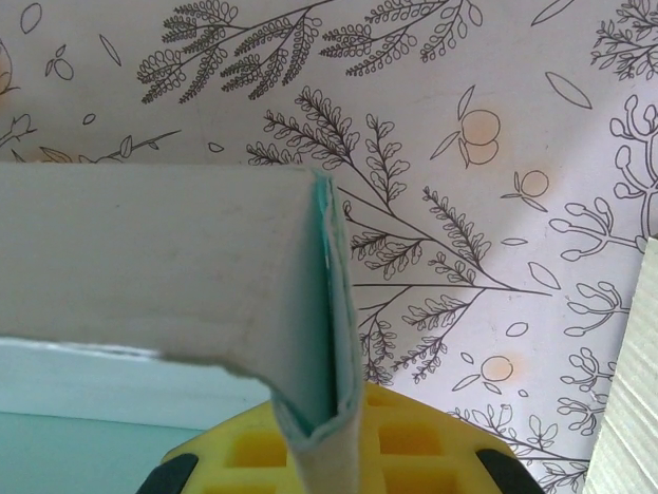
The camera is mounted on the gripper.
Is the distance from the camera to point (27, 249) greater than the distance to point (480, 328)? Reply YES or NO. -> NO
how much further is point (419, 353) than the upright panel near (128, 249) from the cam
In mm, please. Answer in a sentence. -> The difference in camera distance, point (419, 353) minus the upright panel near (128, 249), is 60 millimeters.
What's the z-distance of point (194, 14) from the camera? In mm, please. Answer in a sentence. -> The depth of point (194, 14) is 102 millimeters.
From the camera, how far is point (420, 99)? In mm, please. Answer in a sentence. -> Point (420, 99) lies at roughly 102 millimeters from the camera.
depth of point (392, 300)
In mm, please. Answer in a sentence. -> The distance from the camera to point (392, 300) is 118 millimeters.
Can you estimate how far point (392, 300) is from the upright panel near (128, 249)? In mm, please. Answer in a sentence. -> A straight line from the upright panel near (128, 249) to point (392, 300) would be 76 millimeters long.
